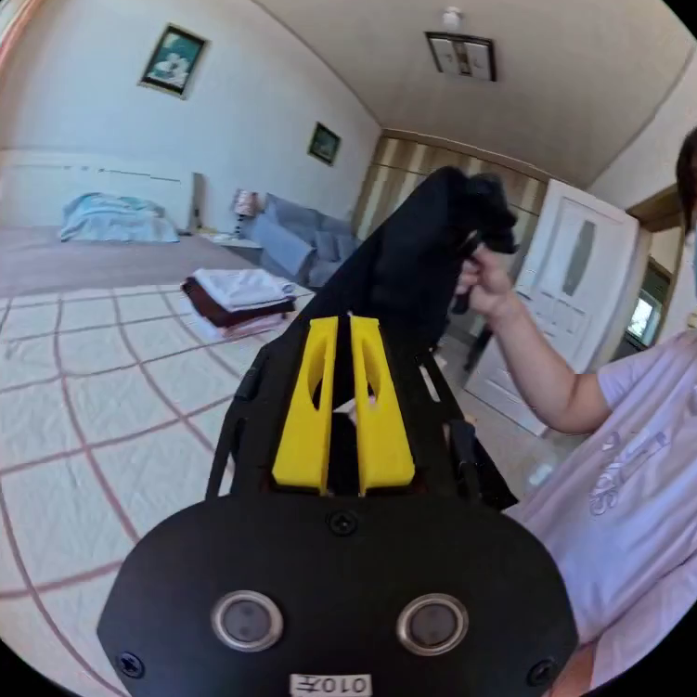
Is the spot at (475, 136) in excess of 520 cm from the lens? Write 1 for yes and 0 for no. 0
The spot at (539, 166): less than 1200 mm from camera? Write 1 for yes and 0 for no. 0
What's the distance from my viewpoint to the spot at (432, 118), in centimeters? Close to 251.9 cm.
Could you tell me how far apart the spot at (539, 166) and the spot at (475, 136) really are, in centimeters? About 101.9 cm.
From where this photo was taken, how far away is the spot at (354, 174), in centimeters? I'd estimate 344.9 cm.
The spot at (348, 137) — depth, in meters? 2.867 m, roughly.
